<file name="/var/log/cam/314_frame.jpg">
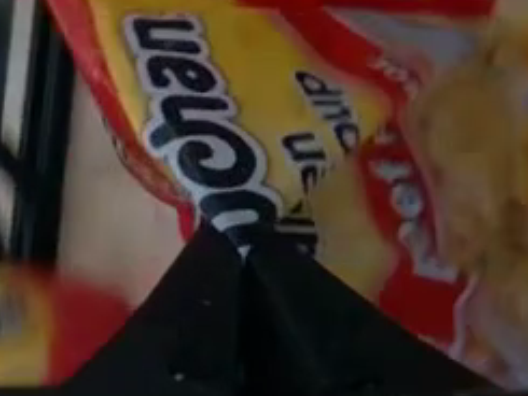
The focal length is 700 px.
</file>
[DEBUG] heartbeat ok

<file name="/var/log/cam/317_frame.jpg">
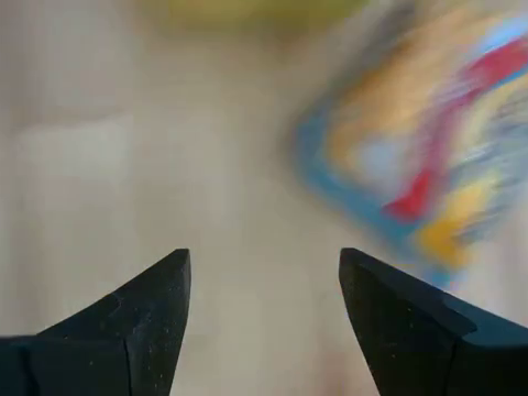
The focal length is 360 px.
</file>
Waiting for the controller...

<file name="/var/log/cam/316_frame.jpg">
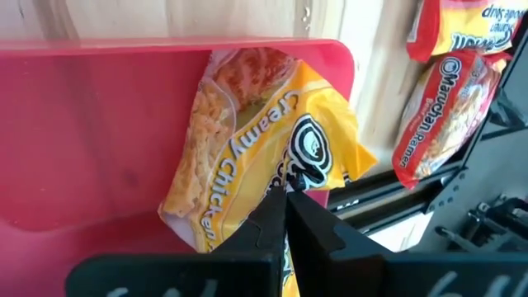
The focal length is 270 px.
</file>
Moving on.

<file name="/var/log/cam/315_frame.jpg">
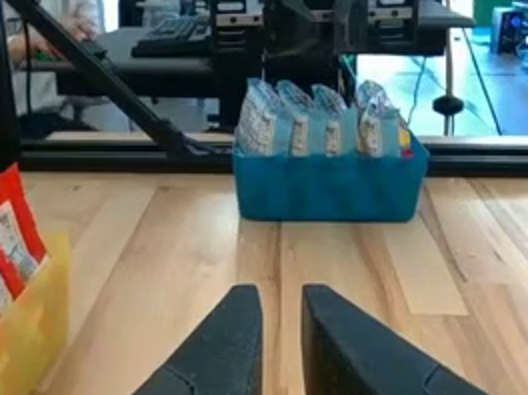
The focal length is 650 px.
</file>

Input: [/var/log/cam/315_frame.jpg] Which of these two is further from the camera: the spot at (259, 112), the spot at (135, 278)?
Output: The farther one is the spot at (259, 112).
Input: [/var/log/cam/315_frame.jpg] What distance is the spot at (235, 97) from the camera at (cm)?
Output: I'd estimate 110.9 centimetres.
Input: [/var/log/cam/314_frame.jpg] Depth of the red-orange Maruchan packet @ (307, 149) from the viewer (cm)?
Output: The camera is 11.5 centimetres from the red-orange Maruchan packet @ (307, 149).
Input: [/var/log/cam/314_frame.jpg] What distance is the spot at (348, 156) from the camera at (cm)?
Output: The spot at (348, 156) sits about 12.0 centimetres away.
